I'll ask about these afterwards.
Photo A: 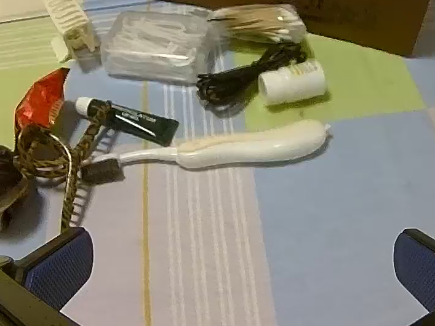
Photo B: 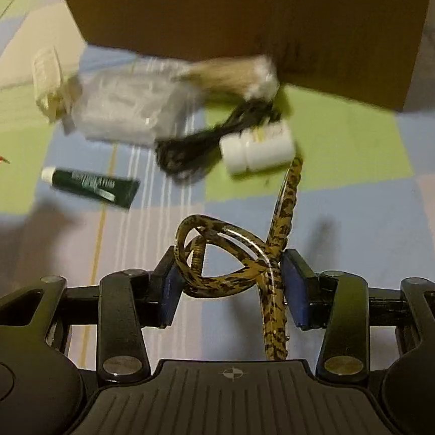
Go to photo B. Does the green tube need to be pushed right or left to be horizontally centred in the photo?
right
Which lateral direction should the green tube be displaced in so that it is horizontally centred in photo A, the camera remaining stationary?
right
